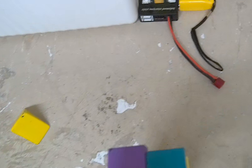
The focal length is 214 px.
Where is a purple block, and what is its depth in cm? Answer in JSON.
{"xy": [126, 165], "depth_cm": 15.7}
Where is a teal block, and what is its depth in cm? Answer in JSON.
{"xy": [168, 166], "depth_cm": 15.3}
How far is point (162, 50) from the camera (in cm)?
34.8
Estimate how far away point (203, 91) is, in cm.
31.2
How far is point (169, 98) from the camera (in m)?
0.315
